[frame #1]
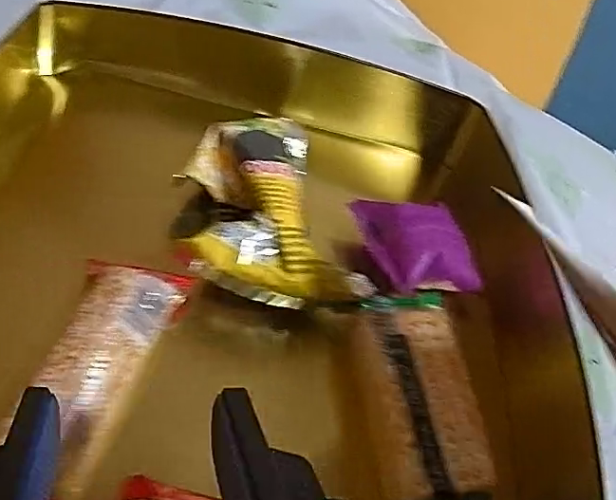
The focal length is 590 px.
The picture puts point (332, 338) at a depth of 9.9 inches.
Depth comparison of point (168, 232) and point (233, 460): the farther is point (168, 232).
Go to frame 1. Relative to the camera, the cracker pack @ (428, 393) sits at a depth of 9.0 inches.
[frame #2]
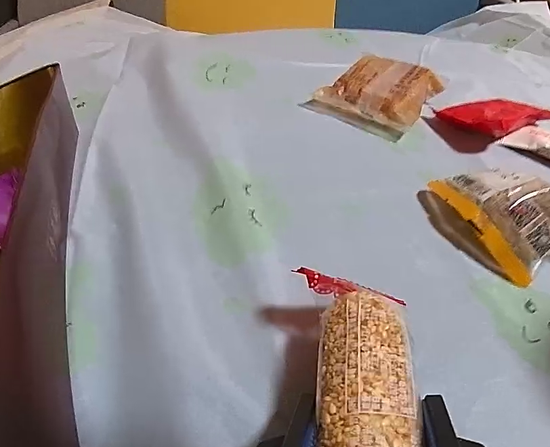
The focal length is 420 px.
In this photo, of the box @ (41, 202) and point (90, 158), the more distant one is point (90, 158).
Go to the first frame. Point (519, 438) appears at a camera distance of 9.6 inches.
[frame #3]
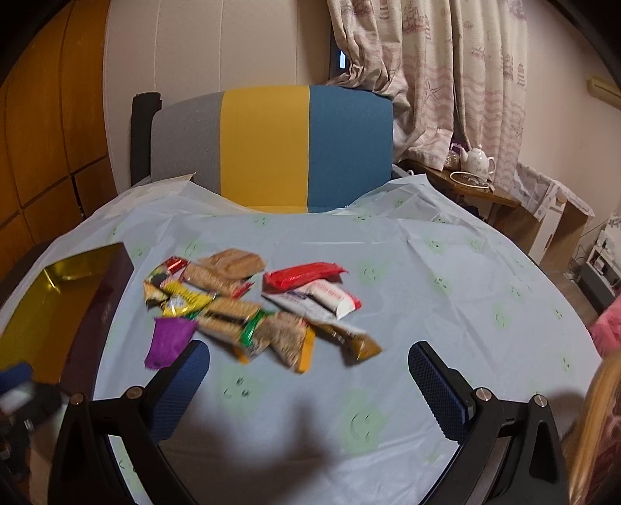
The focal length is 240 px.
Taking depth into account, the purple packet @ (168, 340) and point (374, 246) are 14.4 inches apart.
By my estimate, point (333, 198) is 39.1 inches from the camera.
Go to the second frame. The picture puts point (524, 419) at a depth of 4.7 inches.
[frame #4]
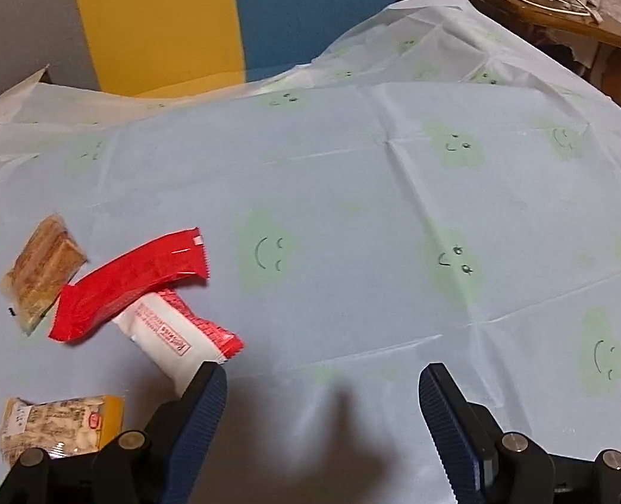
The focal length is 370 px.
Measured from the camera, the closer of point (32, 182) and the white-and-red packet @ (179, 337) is the white-and-red packet @ (179, 337).
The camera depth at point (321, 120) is 12.8 inches.
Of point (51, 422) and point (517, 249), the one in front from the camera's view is point (51, 422).
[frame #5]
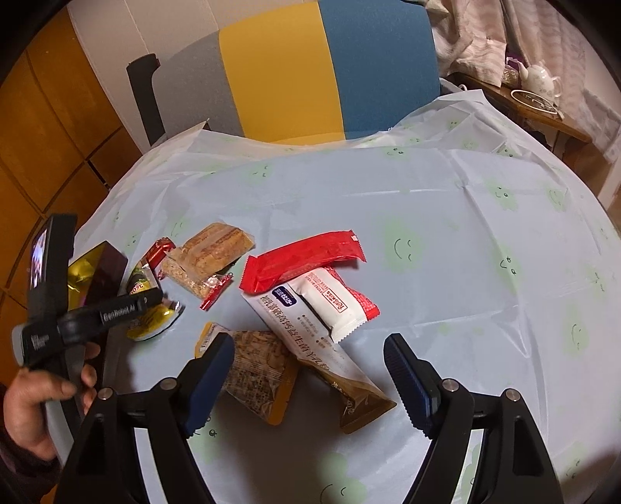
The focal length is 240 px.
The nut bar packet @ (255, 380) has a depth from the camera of 6.6 inches.
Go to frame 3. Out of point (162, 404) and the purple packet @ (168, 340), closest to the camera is point (162, 404).
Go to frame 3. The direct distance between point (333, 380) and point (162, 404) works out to 7.7 inches.
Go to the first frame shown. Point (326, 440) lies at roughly 8.6 inches from the camera.
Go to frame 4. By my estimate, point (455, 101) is 13.4 inches from the camera.
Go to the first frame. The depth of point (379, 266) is 11.5 inches.
